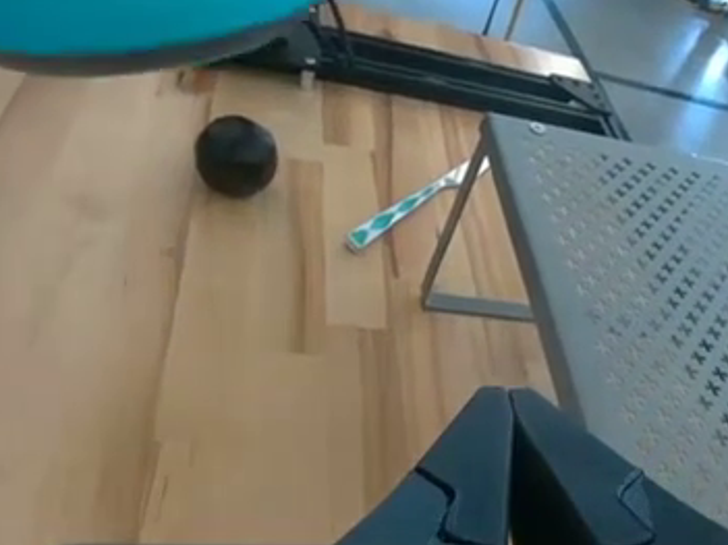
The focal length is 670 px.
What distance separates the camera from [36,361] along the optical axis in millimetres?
381

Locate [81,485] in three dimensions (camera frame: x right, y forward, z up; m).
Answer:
(-0.134, 0.338, -0.103)

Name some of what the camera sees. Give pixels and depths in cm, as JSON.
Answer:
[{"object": "white-and-blue stick", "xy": [405, 206], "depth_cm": 54.1}, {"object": "dark purple ball", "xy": [235, 156], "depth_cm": 48.8}]

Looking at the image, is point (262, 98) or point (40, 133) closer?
point (40, 133)

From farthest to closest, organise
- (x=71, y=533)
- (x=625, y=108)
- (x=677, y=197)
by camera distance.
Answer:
(x=625, y=108), (x=677, y=197), (x=71, y=533)

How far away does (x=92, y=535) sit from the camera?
1.056 feet

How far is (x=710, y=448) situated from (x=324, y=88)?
19.80 inches

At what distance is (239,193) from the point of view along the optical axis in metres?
0.50

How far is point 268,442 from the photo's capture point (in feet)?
1.22

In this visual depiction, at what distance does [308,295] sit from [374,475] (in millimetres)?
136

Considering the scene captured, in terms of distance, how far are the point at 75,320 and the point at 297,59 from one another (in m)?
0.33

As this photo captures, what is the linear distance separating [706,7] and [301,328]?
4412mm

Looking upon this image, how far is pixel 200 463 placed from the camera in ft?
1.17

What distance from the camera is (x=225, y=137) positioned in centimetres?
49.1

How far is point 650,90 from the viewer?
2927 mm

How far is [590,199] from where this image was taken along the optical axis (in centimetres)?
33.3

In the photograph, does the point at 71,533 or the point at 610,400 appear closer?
the point at 610,400

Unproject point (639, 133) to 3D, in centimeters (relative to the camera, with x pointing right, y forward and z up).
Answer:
(110.5, 260.3, 55.8)
